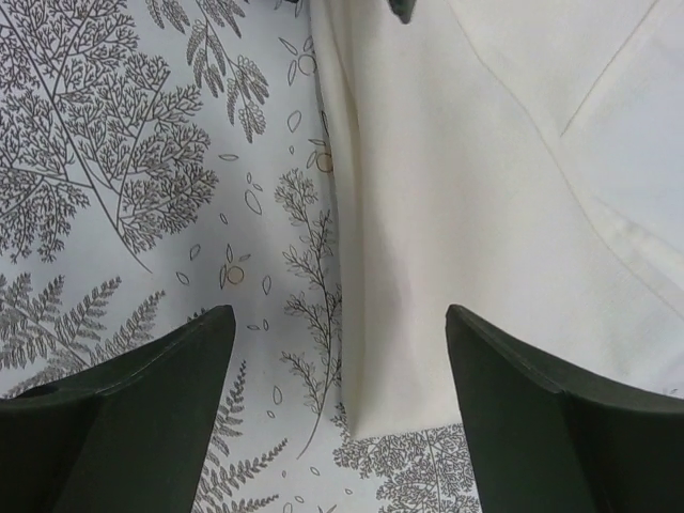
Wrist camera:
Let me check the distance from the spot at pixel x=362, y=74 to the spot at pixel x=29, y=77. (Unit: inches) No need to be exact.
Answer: Estimated: 5 inches.
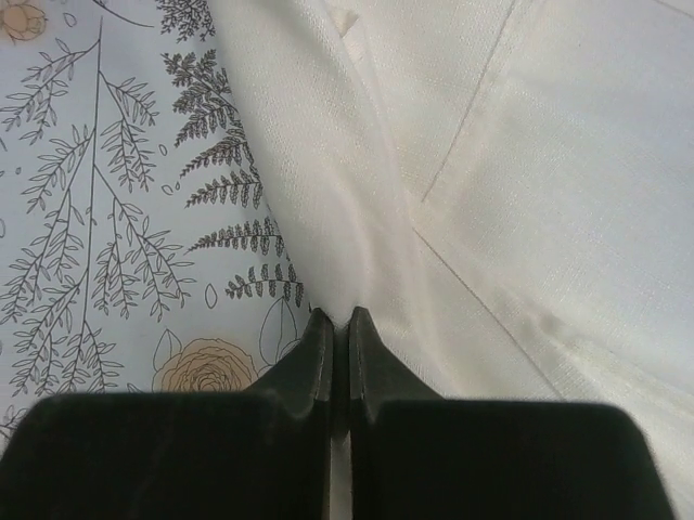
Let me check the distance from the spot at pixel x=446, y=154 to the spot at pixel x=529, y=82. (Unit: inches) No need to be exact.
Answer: Estimated: 2 inches.
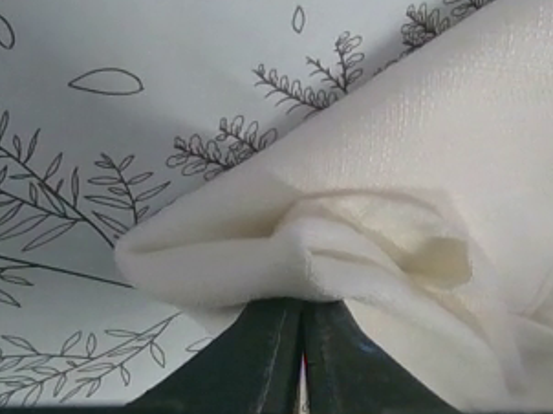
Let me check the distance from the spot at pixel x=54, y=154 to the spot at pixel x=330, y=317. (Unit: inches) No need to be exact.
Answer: Estimated: 2 inches.
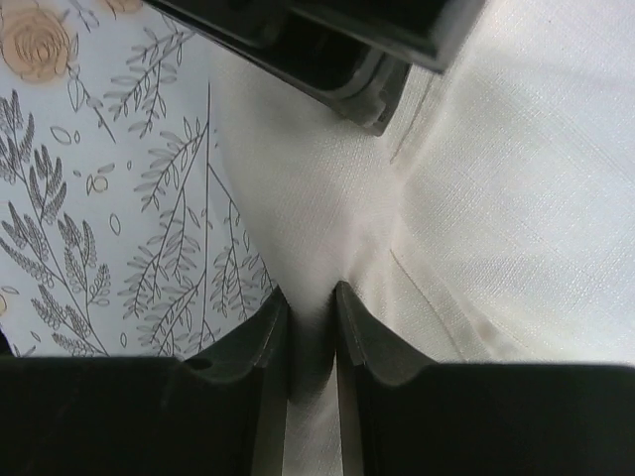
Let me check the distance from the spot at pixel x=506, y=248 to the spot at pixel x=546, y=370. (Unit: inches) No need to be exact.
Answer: Estimated: 5 inches.
